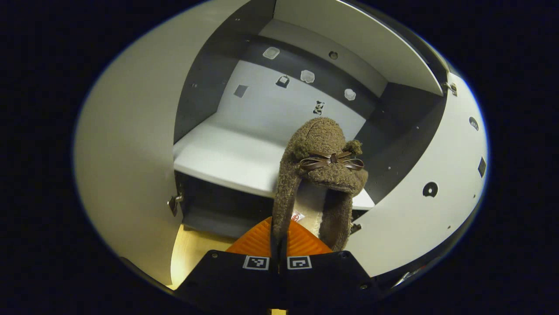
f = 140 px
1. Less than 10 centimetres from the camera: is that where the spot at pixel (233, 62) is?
No
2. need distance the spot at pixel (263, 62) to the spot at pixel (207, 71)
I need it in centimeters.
About 21 centimetres apart.
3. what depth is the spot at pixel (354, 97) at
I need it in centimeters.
38 centimetres, roughly.
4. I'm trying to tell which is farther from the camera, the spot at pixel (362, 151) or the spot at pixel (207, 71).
The spot at pixel (362, 151), it's more distant.
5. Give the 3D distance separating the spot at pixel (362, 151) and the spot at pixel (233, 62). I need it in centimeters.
Roughly 50 centimetres in a straight line.
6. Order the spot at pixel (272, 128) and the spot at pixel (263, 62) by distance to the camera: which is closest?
Pretty sure it's the spot at pixel (263, 62).
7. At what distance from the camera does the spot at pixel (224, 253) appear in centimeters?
6 centimetres, roughly.
